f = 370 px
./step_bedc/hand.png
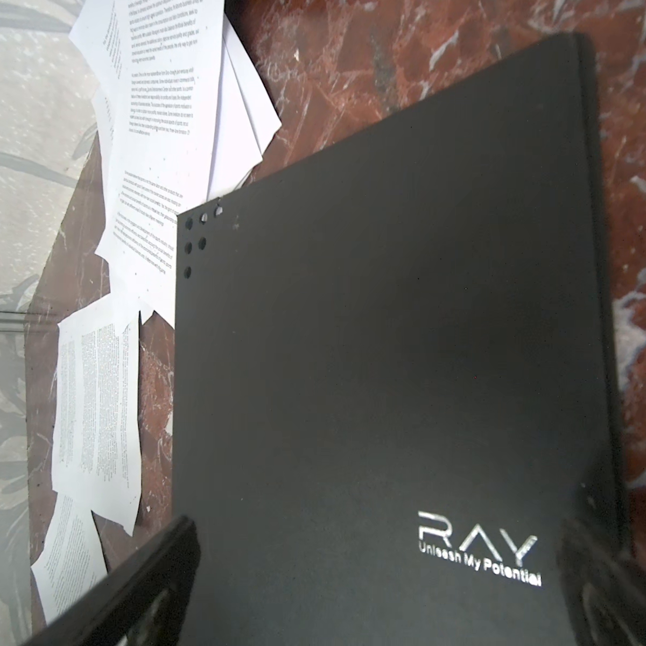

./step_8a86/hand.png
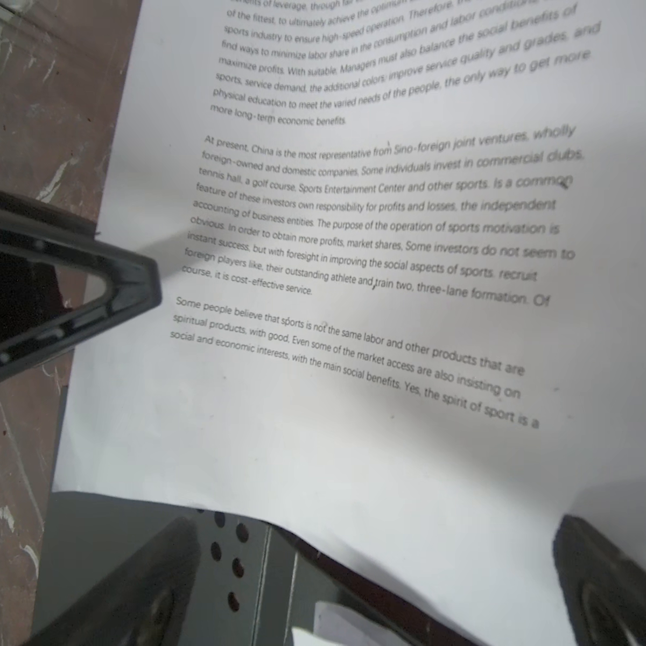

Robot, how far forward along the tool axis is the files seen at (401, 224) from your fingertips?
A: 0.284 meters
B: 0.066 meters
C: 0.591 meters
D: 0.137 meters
B

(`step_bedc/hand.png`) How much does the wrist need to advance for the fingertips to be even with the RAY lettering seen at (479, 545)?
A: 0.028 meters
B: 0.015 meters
B

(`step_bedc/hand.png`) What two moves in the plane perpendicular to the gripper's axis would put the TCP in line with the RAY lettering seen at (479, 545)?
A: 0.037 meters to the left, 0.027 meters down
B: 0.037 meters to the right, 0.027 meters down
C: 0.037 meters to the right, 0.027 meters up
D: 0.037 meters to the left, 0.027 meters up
B

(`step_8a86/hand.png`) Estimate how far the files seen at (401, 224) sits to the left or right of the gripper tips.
0.012 meters to the right

